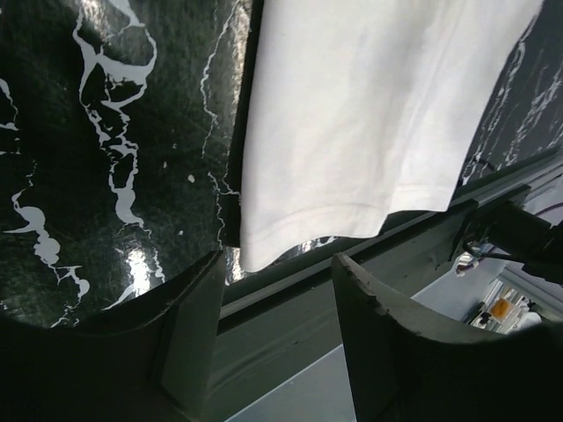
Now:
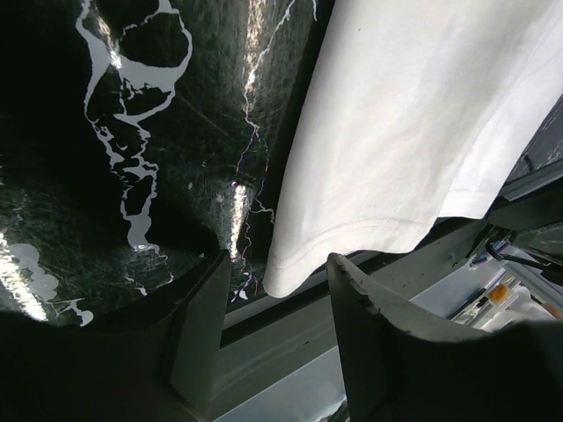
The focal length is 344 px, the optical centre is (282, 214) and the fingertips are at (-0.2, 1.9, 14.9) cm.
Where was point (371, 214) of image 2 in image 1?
[331, 199]
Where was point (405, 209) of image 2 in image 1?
[361, 194]
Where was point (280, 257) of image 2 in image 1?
[249, 232]
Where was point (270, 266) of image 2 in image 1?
[242, 243]
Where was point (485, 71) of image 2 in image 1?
[400, 67]
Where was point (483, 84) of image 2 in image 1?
[401, 78]
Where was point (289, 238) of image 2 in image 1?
[255, 216]
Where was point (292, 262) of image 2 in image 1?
[261, 238]
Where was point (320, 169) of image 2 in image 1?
[275, 152]
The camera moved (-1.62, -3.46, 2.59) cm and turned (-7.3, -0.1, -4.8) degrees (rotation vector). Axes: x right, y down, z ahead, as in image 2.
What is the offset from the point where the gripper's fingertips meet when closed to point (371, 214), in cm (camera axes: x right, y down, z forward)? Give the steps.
Match in image 1: (331, 199)
Lens distortion: small
Corrected for the turn = (331, 199) rotated by (7.3, 0.1, 4.8) degrees = (335, 159)
Parallax in y = 159 − 214 = -55 px
Pixels from centre = 159 − 214 = -55 px
Depth = (focal length × move down − pixels from centre × move ahead) ÷ parallax = (344 × (-3.46) − (-55) × 2.59) ÷ (-55) = (-1190.24 − (-142.45)) ÷ (-55) = -1047.79 ÷ (-55) = 19.1 cm
Right of the camera = (x − centre x) × depth ÷ focal length = (371 − 282) × 19.1 ÷ 344 = 4.9 cm
Down from the camera = (y − centre y) × depth ÷ focal length = (214 − 214) × 19.1 ÷ 344 = 0.0 cm
From the fingertips = (right, down, depth) − fingertips = (4.9, 0.0, 19.1) − (-0.2, 1.9, 14.9) = (5.1, -1.9, 4.2) cm
Would closing now pinch that exact spot? no
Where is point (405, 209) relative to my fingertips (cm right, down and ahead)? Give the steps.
Match in image 1: (361, 194)
Lens distortion: small
Corrected for the turn = (361, 194) rotated by (7.3, 0.1, 4.8) degrees = (366, 156)
Parallax in y = 156 − 209 = -53 px
Pixels from centre = 156 − 214 = -58 px
Depth = (focal length × move down − pixels from centre × move ahead) ÷ parallax = (344 × (-3.46) − (-58) × 2.59) ÷ (-53) = (-1190.24 − (-150.22)) ÷ (-53) = -1040.02 ÷ (-53) = 19.6 cm
Right of the camera = (x − centre x) × depth ÷ focal length = (405 − 282) × 19.6 ÷ 344 = 7.0 cm
Down from the camera = (y − centre y) × depth ÷ focal length = (209 − 214) × 19.6 ÷ 344 = -0.3 cm
From the fingertips = (right, down, depth) − fingertips = (7.0, -0.3, 19.6) − (-0.2, 1.9, 14.9) = (7.2, -2.2, 4.7) cm
Would closing now pinch that exact spot? no
